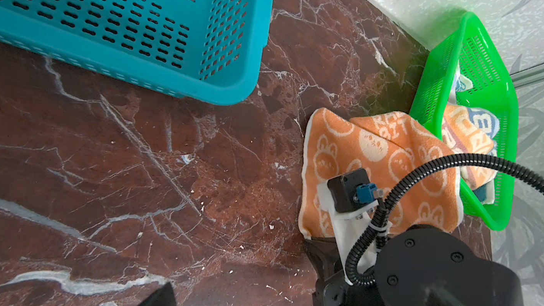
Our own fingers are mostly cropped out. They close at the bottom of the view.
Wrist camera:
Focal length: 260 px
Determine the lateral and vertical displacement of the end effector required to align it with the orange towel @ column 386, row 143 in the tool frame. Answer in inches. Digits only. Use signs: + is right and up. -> (+4.9, -2.4)
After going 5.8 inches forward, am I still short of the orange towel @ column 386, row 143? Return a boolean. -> true
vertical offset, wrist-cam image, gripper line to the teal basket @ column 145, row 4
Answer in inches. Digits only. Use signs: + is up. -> +3.8
